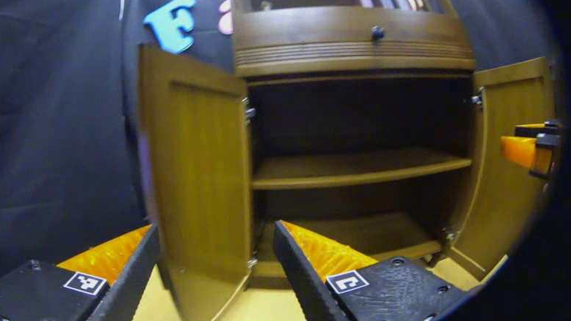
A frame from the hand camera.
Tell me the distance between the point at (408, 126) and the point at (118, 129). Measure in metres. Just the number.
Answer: 1.018
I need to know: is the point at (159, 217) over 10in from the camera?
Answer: no
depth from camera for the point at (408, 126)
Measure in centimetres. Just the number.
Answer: 71.4
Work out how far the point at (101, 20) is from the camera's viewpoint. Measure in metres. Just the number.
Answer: 0.511
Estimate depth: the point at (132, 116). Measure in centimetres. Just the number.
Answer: 72.0
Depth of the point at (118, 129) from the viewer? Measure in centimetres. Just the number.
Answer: 67.6
